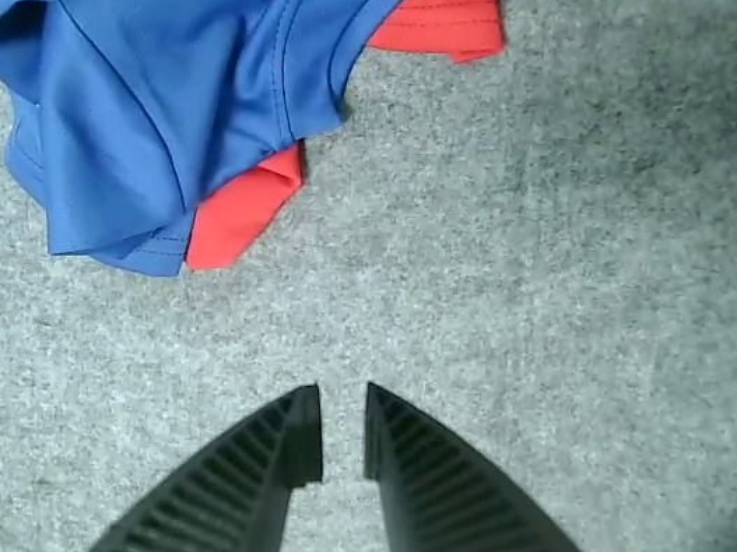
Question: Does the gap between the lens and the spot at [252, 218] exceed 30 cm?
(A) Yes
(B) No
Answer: (B) No

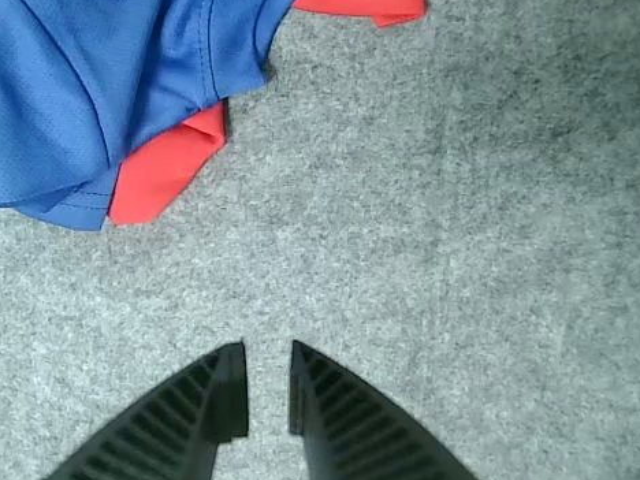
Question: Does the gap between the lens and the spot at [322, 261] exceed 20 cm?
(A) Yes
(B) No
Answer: (A) Yes

